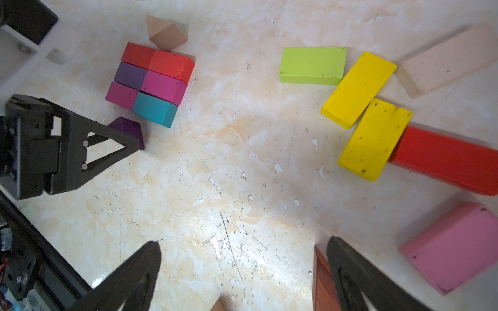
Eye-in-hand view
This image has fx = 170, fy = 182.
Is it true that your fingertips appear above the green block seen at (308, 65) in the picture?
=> no
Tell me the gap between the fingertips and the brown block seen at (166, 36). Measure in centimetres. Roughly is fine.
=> 26
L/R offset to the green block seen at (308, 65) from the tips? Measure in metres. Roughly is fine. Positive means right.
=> 0.06
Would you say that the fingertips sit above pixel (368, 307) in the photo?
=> yes
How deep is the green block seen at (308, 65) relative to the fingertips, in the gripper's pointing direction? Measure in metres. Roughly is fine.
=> 0.13
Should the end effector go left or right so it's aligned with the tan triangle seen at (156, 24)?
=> left
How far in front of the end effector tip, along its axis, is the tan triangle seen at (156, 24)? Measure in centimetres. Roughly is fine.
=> 21
